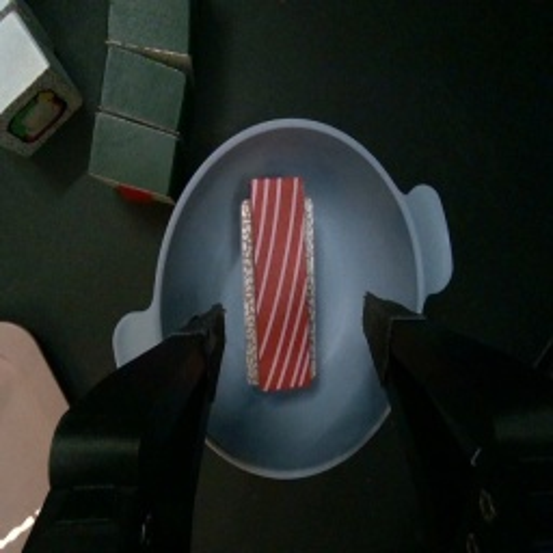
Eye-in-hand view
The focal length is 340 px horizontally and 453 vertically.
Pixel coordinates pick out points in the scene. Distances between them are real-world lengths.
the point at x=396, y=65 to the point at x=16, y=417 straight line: 25.9 centimetres
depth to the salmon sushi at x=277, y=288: 17.8 centimetres
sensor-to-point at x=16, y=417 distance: 17.5 centimetres
